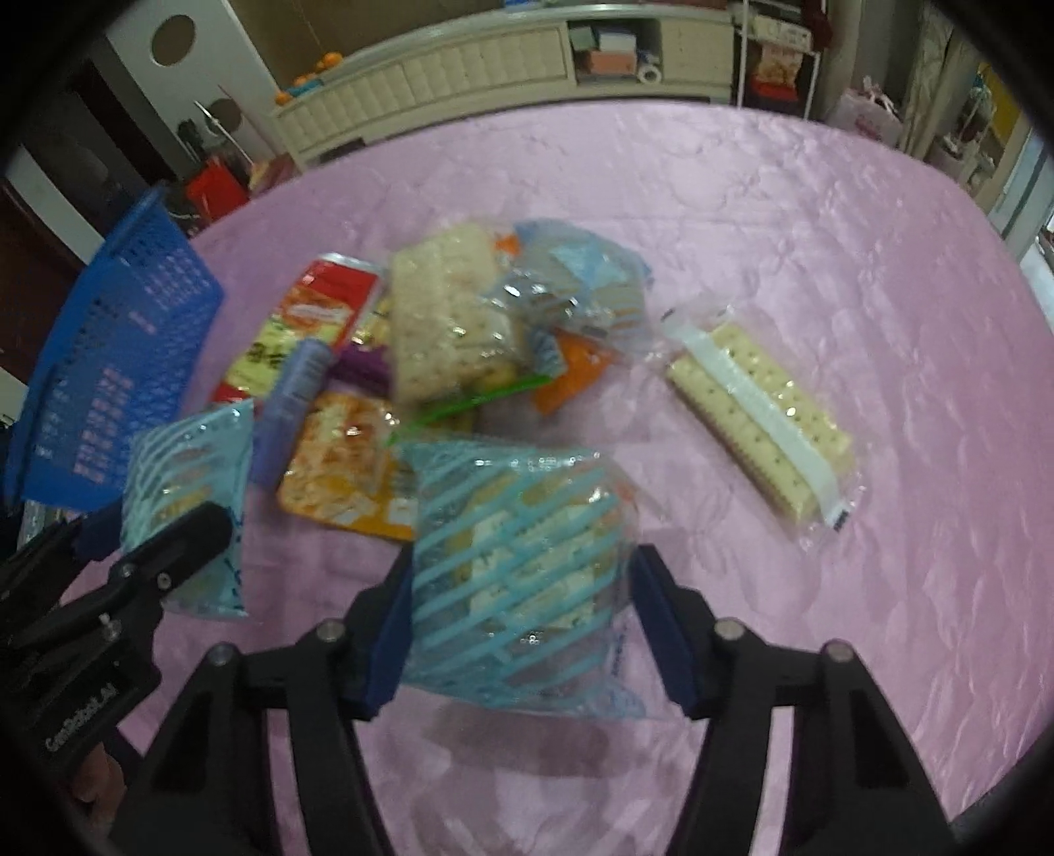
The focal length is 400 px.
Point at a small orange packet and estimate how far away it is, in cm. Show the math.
Pixel: (587, 361)
Edge pixels: (562, 405), (586, 338)
Apparent size = sqrt((586 - 562)^2 + (405 - 338)^2) = 71 px
True size ≈ 2.7 cm
Distance = focal length * true size / apparent size = 400 * 2.7 / 71 = 15.2 cm
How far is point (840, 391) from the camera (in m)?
0.135
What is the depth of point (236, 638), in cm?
14.4
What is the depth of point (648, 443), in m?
0.144
